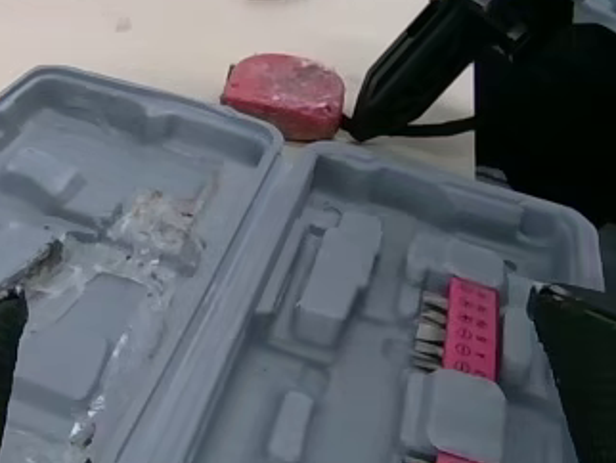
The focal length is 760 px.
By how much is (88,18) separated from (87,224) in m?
0.212

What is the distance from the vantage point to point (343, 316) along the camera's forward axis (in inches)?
9.77

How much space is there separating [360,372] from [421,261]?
5.8cm

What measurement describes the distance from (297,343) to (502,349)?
0.067 meters

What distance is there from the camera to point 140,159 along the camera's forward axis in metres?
0.311

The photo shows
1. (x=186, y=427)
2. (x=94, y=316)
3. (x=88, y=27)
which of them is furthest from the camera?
(x=88, y=27)

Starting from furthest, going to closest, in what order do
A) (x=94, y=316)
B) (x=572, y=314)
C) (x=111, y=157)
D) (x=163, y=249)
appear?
(x=111, y=157)
(x=163, y=249)
(x=94, y=316)
(x=572, y=314)

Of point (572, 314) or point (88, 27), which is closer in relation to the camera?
point (572, 314)

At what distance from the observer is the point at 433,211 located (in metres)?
0.317

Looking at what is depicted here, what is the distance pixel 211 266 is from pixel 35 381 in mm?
75

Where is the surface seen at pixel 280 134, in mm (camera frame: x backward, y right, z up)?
(-325, -13, 41)

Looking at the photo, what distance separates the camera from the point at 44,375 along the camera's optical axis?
0.217 m

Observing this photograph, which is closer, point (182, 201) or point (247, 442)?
point (247, 442)

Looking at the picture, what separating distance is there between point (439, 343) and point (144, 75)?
8.81 inches

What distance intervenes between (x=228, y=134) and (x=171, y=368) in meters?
0.131

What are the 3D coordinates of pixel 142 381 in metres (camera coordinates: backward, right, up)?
(-0.219, -0.050, -0.045)

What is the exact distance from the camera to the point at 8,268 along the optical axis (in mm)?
241

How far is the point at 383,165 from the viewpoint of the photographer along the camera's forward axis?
0.318m

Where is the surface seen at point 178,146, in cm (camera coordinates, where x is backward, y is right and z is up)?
(-32.3, -5.7, 3.7)

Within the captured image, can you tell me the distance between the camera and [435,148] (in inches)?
15.07

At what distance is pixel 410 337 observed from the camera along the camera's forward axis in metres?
0.256

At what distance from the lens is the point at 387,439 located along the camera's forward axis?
0.728 ft
